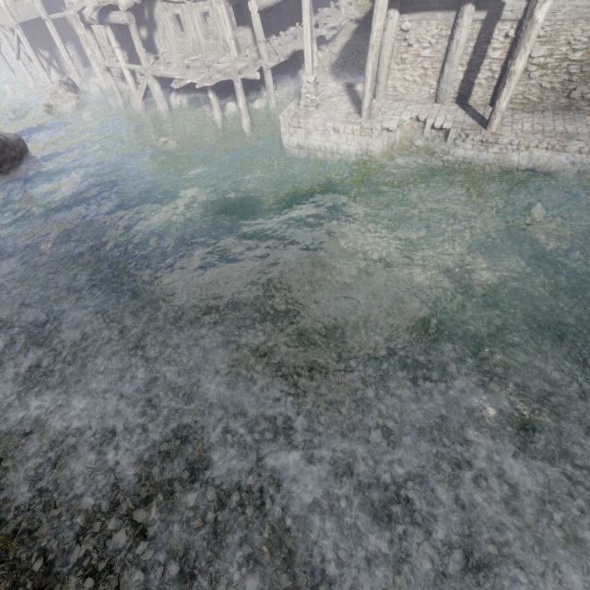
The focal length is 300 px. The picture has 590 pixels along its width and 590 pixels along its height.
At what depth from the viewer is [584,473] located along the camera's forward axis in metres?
5.30

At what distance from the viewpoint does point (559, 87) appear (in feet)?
35.6

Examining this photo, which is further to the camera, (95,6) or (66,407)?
(95,6)

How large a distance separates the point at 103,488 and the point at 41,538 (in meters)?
1.04

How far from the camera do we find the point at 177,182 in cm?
1388

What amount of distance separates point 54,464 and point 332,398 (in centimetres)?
585

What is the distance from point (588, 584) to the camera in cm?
441

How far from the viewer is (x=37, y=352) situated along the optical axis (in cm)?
809

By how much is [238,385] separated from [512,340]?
6666 mm

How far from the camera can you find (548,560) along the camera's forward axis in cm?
457

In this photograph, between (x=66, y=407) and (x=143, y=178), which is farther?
(x=143, y=178)

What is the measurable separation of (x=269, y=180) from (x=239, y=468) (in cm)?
1108

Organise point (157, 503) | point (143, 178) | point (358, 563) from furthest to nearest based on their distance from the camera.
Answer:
1. point (143, 178)
2. point (157, 503)
3. point (358, 563)

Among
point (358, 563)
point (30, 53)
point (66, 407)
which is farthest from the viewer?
point (30, 53)

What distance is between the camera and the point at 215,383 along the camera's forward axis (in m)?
7.09

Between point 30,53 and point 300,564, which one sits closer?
point 300,564

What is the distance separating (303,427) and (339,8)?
26.9 meters

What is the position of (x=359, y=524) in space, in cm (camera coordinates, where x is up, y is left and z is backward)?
(-393, -110, -507)

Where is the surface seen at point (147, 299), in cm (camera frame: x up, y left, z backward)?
(-13, 463, -923)

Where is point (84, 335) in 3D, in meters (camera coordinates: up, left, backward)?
(-1.15, 6.06, -8.49)

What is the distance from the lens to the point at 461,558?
4.66m

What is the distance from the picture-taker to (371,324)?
7789mm

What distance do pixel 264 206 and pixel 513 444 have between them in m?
10.4
